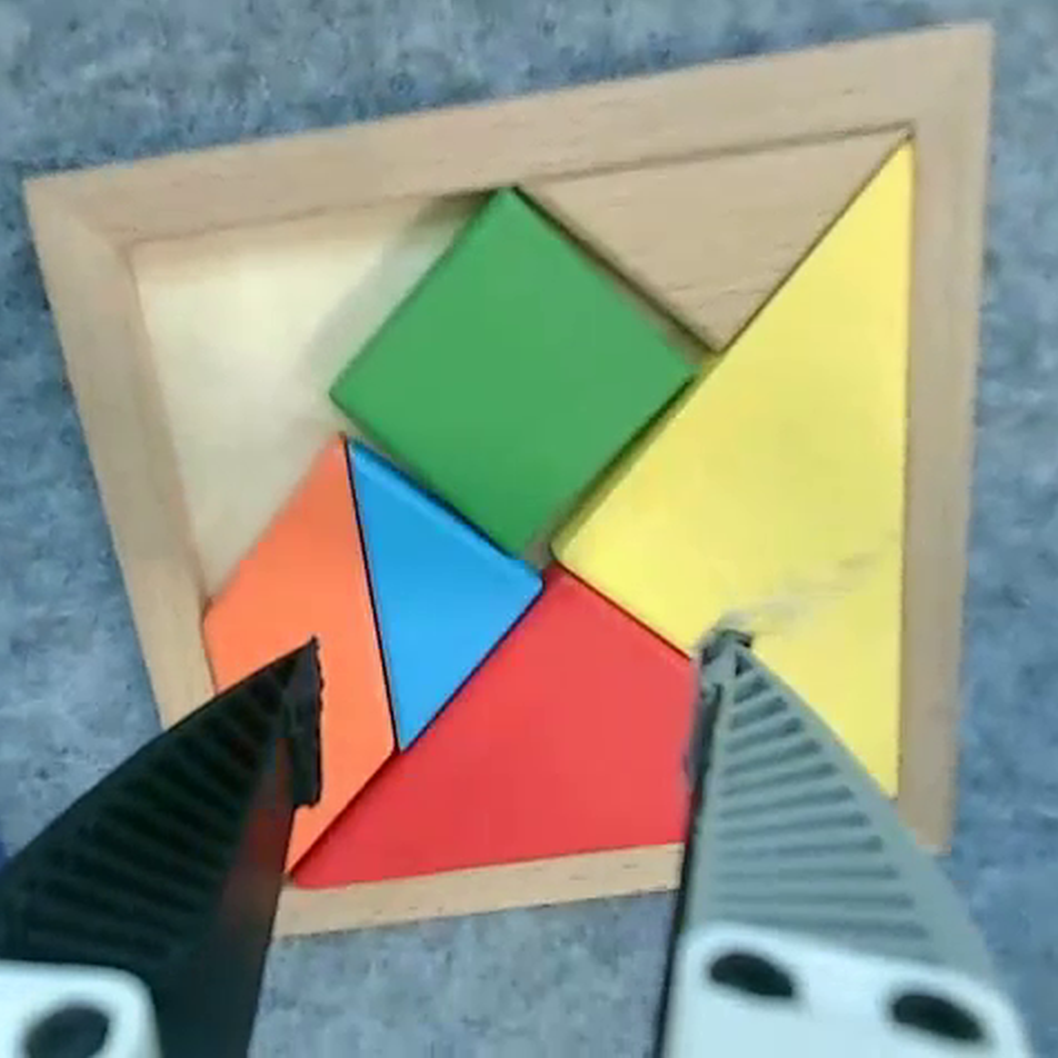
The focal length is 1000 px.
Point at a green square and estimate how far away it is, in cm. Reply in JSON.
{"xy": [512, 367], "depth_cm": 13.1}
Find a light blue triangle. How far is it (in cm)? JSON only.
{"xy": [427, 581], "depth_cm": 14.3}
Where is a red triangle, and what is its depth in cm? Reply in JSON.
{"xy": [550, 770], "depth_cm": 15.3}
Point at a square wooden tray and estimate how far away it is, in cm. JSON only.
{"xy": [516, 136], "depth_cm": 12.3}
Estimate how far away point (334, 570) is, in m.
0.143
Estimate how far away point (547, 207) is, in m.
0.126
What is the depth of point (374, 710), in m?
0.150
